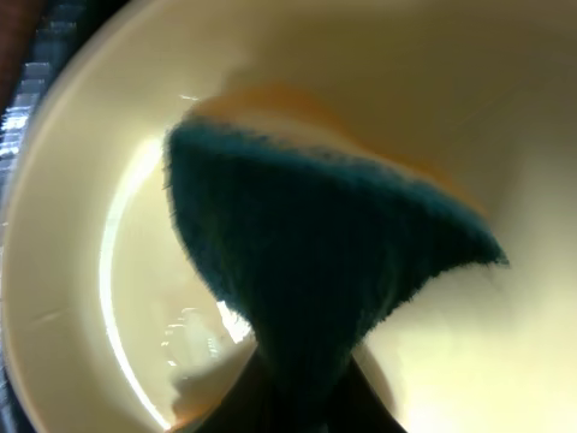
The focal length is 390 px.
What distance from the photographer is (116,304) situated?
107mm

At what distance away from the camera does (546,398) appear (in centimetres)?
10.3

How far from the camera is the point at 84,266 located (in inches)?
4.09

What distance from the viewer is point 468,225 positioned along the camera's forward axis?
88 mm

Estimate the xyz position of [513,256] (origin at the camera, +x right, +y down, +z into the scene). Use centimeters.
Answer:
(5.3, 0.9, 8.9)

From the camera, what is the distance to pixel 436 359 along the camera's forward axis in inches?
4.01

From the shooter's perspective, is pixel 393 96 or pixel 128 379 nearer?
pixel 393 96

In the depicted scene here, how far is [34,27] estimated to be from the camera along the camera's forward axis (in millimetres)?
86

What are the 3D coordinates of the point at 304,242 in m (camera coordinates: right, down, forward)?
(0.003, 0.005, 0.080)

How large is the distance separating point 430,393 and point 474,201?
0.183 ft

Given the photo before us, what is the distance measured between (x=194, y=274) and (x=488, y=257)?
7.3 cm

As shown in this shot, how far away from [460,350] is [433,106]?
6.3 cm

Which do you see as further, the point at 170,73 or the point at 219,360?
the point at 219,360

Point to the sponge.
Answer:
(310, 251)

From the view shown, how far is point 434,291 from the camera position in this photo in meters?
0.095

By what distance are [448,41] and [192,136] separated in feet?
0.184

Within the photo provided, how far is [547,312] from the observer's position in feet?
0.308

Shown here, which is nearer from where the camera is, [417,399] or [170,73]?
[170,73]
